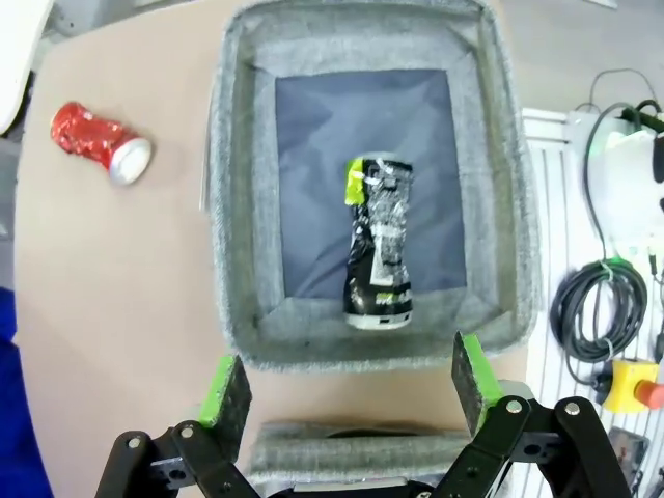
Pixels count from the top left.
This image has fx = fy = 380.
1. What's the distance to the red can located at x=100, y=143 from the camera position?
That's 30.8cm.
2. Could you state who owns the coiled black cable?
The owner of the coiled black cable cannot be determined from the photo.
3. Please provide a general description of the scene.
A grey fabric bin on a tan surface holds a crumpled black can with bright green markings, and a crumpled red can lies to the left of the bin. Two black gripper fingers with green parts reach in from the bottom of the view. On the right are a coiled black cable and a yellow box with a red button.
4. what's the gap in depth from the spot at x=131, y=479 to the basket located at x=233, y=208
That's about 21.4cm.
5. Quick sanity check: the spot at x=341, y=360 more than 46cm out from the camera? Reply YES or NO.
NO
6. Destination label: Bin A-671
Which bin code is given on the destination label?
The destination label gives the bin code A-671.
